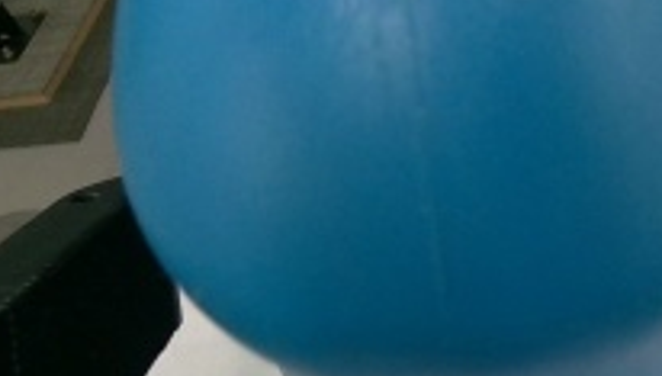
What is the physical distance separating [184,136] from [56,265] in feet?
0.12

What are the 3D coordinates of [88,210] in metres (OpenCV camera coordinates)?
(-0.027, 0.002, 0.083)

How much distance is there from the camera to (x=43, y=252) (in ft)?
0.24

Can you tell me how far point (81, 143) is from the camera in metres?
1.38

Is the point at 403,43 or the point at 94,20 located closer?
the point at 403,43

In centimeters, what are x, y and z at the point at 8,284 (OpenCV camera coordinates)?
(-2.9, 0.9, 6.9)

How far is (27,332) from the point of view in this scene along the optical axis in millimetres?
69

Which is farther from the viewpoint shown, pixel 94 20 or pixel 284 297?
pixel 94 20

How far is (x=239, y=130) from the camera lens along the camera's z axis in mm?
39

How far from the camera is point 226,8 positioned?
39mm

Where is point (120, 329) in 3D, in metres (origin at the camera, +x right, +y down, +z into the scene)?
(-0.023, 0.016, 0.083)

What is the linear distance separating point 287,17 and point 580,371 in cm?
2.6

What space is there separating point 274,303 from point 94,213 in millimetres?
48

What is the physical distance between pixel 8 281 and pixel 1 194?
1.39m

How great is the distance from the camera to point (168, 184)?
0.04 meters

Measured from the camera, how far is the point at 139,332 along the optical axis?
0.286 feet

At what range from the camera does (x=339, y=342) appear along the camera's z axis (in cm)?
3.9

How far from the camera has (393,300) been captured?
1.46 inches
